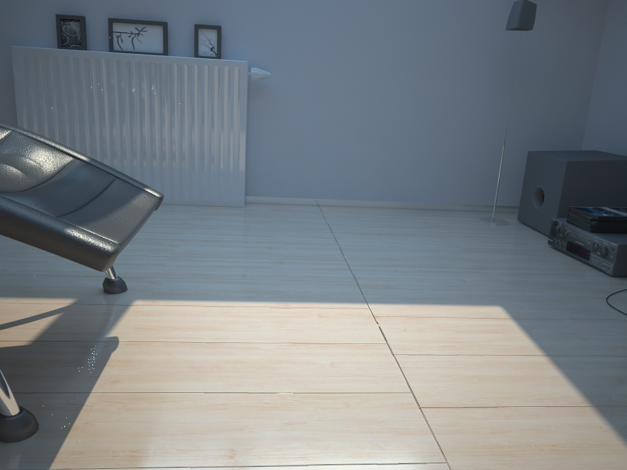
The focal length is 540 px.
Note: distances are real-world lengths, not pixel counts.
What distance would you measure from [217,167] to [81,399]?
6.53ft

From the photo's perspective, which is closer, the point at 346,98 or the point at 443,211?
the point at 346,98

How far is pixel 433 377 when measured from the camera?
53.3 inches

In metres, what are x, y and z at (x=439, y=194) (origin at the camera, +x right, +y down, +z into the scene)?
(0.77, -0.25, 3.33)

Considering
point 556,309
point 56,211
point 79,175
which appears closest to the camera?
point 56,211

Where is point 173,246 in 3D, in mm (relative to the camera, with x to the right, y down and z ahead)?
(-592, 48, 2297)

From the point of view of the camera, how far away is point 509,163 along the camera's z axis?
3.32 meters

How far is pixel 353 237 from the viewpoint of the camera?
261 cm

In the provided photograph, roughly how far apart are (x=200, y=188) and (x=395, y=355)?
1.90 meters

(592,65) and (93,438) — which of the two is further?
(592,65)

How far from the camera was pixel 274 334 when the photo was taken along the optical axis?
5.04 feet

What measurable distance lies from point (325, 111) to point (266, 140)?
1.25 feet

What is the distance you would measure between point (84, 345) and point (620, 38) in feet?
10.2

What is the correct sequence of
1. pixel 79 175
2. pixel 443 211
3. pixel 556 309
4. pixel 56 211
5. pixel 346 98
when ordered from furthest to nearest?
pixel 443 211
pixel 346 98
pixel 556 309
pixel 79 175
pixel 56 211

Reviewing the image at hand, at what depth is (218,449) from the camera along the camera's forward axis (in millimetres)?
1042

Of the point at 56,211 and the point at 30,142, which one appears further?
the point at 30,142

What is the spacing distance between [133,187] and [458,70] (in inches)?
88.1

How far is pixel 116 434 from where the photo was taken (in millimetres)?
1066

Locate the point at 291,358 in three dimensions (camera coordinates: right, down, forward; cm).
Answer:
(-6, 32, 140)

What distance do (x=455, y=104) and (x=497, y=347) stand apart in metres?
2.00

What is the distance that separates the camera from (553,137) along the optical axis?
3299 millimetres

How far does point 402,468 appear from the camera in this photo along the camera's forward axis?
1.02m

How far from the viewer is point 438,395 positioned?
1.28 meters
